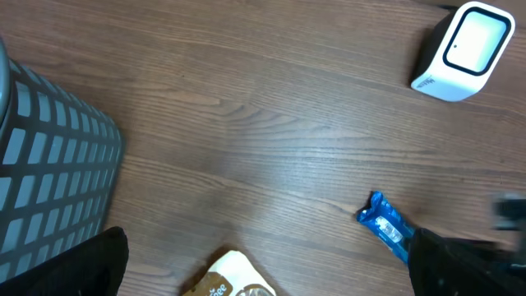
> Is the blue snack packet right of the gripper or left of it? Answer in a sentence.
The answer is right.
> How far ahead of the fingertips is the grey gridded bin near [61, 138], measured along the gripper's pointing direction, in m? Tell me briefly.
0.151 metres.
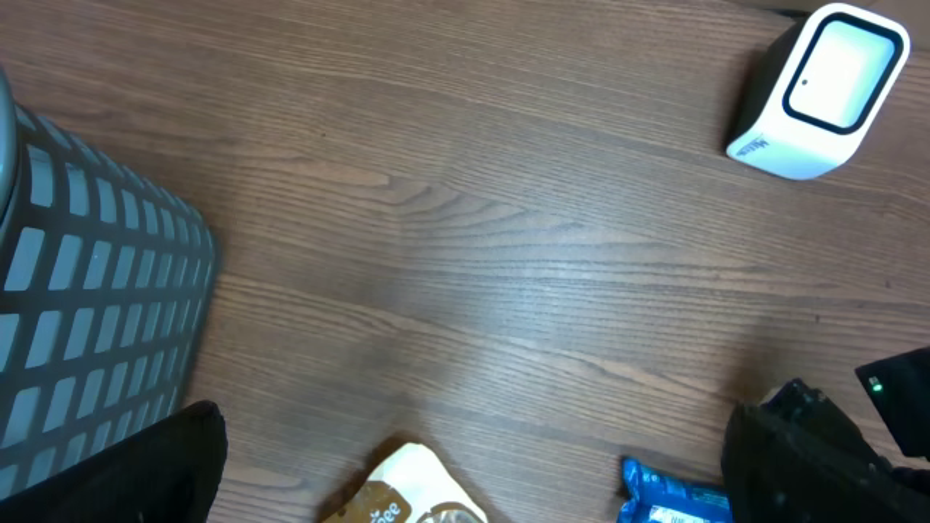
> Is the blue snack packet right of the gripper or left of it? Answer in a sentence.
The answer is right.
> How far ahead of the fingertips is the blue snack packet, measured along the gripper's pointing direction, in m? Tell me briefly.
0.208 metres.
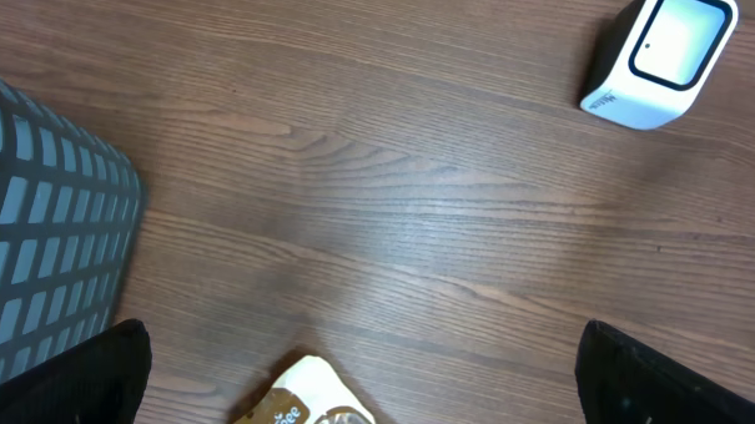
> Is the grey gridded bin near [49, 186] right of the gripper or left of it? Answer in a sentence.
The answer is left.
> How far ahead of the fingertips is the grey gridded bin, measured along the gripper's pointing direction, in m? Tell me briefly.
0.150 metres.
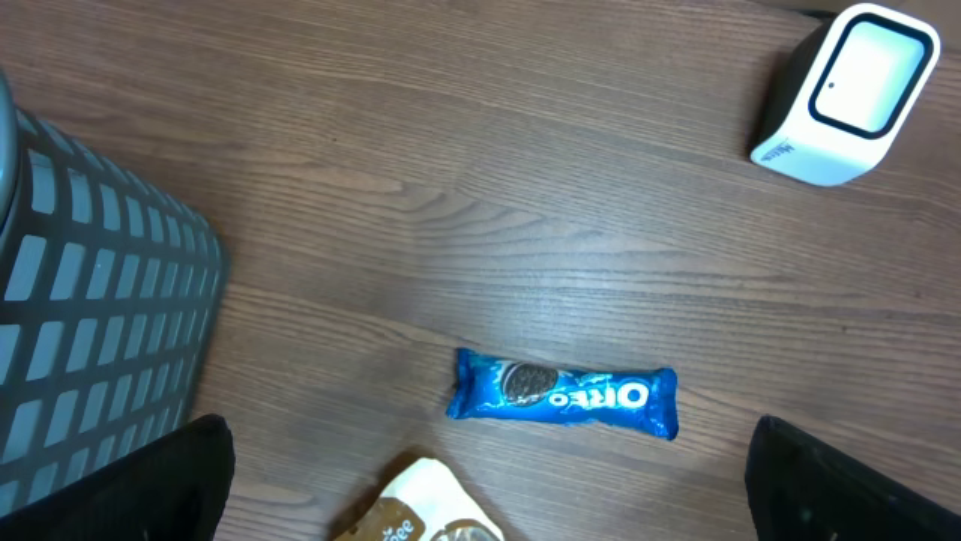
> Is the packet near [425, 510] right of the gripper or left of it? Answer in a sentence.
The answer is left.
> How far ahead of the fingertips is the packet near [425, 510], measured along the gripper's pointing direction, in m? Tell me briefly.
0.200 metres.
